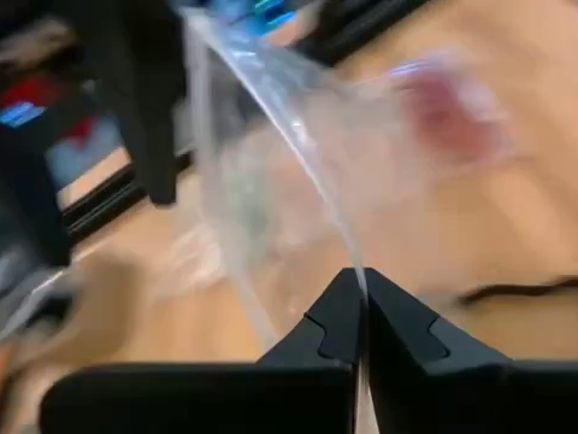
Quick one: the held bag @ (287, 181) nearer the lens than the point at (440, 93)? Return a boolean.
True
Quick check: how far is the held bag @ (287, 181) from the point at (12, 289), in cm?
203.1 cm.
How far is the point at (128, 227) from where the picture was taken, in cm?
55.8 cm.
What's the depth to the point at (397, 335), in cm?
6.7 cm.
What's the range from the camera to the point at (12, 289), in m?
1.853 m.
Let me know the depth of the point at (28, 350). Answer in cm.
43.5 cm.
